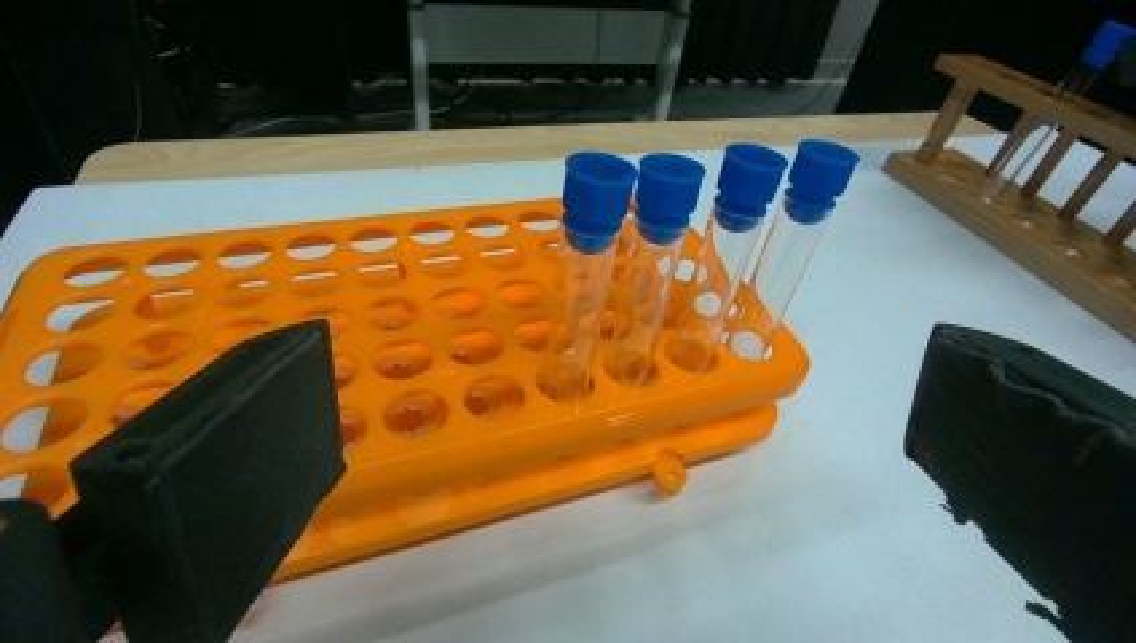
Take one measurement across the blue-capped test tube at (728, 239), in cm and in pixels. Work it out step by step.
Real span ≈ 7.2 cm
Opposite edges: (686, 367), (760, 146)
Span in the image = √((760 - 686)² + (367 - 146)²) = 233 px
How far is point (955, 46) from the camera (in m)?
1.19
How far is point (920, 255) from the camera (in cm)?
35.3
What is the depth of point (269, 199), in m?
0.32
